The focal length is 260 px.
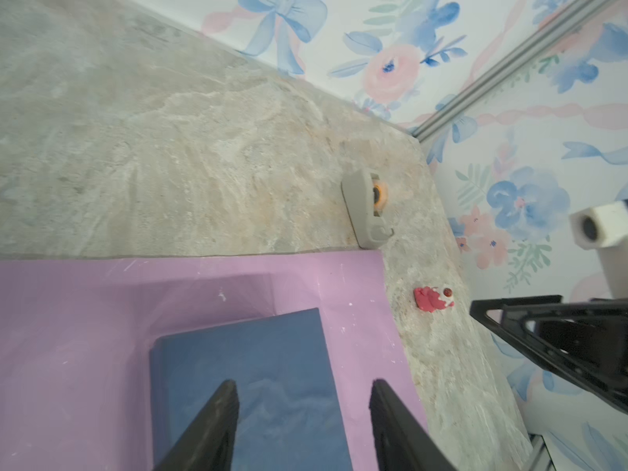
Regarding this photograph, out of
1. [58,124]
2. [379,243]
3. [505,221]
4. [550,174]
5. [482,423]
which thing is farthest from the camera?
[505,221]

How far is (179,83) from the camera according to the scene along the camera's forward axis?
0.328m

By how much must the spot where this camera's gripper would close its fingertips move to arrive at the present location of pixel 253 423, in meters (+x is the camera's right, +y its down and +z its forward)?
(-0.038, 0.067, 0.080)

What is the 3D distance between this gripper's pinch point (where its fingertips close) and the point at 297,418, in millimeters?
125

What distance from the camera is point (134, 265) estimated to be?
23.0 cm

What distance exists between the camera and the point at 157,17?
0.344m

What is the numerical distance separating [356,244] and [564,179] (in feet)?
1.609

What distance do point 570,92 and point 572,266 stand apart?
337 millimetres

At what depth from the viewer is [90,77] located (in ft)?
0.871

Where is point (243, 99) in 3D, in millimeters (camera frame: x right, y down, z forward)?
(-103, -186, 386)

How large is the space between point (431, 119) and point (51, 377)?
33.82 inches

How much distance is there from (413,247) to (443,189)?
31.0 centimetres

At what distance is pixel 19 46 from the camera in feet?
0.776

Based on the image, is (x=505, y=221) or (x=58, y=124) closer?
(x=58, y=124)

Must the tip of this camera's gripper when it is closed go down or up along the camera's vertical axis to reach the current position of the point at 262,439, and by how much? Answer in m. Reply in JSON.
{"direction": "down", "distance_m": 0.076}

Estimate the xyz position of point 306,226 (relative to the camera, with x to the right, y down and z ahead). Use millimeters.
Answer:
(-11, -12, 372)

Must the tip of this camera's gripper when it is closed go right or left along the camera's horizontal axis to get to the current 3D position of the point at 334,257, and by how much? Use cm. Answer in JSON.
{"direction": "right", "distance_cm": 3.1}

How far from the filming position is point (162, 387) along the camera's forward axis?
0.157 metres

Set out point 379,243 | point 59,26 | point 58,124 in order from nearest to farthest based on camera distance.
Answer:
point 58,124 → point 59,26 → point 379,243

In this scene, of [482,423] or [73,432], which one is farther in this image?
[482,423]

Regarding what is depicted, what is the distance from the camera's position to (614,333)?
0.176 meters

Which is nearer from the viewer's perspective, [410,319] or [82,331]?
[82,331]

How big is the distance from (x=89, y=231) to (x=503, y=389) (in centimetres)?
73.1

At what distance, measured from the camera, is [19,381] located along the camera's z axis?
167mm

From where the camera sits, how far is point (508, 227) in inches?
24.94

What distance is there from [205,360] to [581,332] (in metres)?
0.262

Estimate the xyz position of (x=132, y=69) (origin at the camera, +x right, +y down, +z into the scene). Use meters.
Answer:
(-0.205, -0.175, 0.296)
